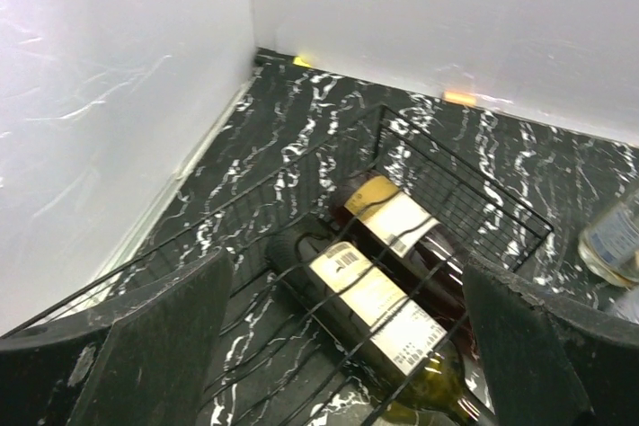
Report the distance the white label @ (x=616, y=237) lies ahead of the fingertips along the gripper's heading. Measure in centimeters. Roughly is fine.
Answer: That'd be 17 centimeters.
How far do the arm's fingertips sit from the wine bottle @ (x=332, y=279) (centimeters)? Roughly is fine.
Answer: It measures 20 centimeters.
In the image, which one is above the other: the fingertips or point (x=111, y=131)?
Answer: In the image, point (x=111, y=131) is above the fingertips.
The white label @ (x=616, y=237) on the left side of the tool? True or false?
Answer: False
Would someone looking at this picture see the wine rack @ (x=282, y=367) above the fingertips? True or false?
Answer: False.
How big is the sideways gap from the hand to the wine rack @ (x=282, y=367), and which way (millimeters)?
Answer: About 64 millimeters to the left, I think.
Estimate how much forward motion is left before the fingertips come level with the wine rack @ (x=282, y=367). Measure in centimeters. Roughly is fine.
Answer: Approx. 4 centimeters.
